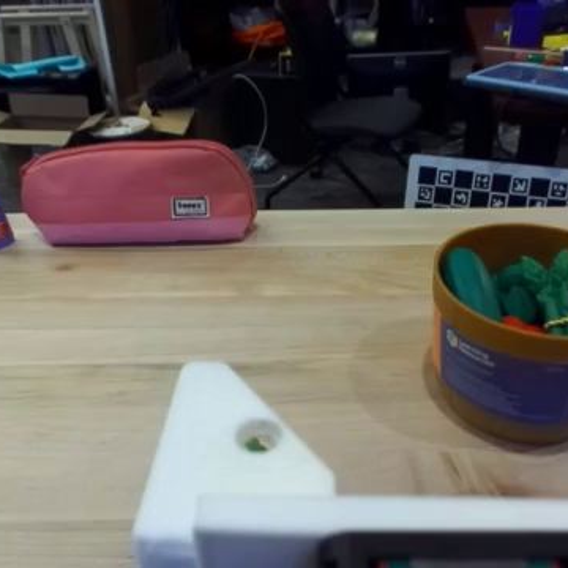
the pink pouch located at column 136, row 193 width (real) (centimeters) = 10.3
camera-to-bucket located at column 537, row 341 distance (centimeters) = 31.4
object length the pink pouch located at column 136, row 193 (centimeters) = 23.4
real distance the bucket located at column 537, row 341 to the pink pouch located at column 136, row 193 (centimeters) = 41.9
